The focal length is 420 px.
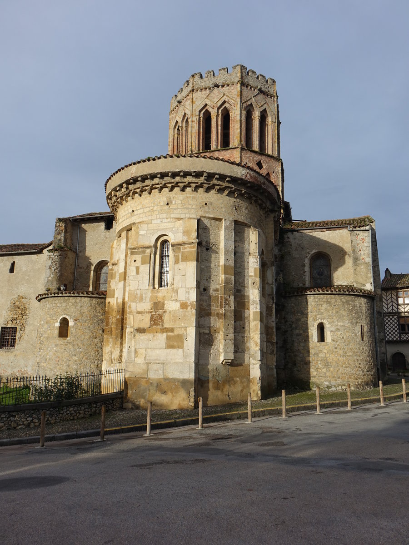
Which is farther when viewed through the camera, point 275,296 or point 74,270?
point 74,270

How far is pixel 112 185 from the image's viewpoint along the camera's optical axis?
16.1 meters

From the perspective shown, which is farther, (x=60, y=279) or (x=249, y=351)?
(x=60, y=279)

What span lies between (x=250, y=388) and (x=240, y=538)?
11024 millimetres

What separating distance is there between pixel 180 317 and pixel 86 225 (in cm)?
1268

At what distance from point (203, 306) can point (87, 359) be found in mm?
7433

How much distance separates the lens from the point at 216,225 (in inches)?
590

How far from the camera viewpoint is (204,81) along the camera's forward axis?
26.8 meters

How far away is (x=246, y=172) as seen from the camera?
1538 cm

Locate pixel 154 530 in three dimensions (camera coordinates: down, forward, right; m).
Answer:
(2.45, 3.95, -0.47)

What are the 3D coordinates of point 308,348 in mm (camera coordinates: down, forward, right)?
(3436, 18797, 4708)

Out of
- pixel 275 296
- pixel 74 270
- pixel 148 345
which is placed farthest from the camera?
pixel 74 270

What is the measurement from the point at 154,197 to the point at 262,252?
4935 millimetres

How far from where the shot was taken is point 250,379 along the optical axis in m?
14.6

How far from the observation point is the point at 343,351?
18.3m

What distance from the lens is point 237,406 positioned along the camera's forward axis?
13.4 meters

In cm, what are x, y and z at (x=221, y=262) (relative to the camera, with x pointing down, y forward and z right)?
(-35, 1476, 62)

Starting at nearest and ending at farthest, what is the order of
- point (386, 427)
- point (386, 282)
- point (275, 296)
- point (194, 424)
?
point (386, 427) → point (194, 424) → point (275, 296) → point (386, 282)

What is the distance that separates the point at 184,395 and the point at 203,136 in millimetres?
18096

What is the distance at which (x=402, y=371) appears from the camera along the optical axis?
32.6m

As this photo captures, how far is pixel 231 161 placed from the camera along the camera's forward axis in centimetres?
1498

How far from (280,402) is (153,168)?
9256 mm

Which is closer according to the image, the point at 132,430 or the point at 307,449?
the point at 307,449
